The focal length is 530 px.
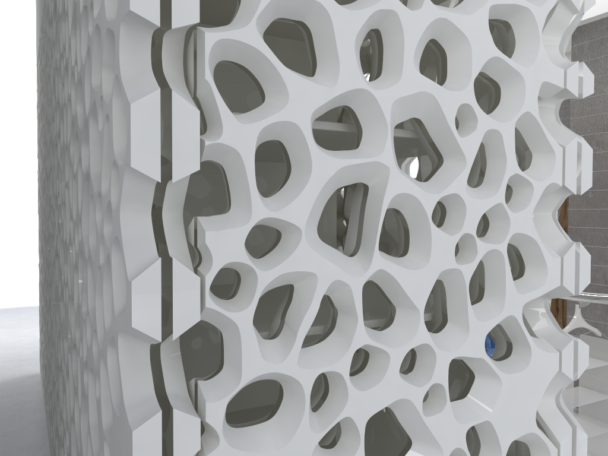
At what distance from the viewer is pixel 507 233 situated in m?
1.33

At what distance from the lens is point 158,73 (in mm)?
1096

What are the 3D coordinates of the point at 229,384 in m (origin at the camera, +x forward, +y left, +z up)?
(1.00, 0.14, -0.30)

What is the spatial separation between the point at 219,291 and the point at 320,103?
0.91 meters

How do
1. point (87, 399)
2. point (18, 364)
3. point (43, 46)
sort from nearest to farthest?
point (87, 399)
point (43, 46)
point (18, 364)

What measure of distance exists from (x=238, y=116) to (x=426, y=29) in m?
0.49

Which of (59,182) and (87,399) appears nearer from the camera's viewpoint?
(87,399)

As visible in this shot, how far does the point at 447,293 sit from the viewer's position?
130 cm

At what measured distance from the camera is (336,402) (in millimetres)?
1125

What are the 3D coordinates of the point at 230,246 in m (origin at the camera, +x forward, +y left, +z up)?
(0.98, 0.14, -0.03)

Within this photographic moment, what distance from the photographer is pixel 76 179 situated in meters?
1.74

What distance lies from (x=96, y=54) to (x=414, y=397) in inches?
44.6

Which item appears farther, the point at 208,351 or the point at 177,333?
the point at 208,351

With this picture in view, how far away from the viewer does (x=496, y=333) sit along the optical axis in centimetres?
146

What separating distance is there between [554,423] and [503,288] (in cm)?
47

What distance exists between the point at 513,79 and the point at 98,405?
132 cm

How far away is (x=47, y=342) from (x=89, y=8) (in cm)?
309

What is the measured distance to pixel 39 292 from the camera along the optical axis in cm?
516

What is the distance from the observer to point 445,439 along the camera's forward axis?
1245mm

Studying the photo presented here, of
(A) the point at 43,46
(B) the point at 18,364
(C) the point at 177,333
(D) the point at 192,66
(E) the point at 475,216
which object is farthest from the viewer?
(B) the point at 18,364

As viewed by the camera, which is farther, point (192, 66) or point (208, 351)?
point (208, 351)

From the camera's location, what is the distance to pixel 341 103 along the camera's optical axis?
3.71 ft

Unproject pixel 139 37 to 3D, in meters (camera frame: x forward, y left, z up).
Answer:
(0.97, 0.30, 0.35)
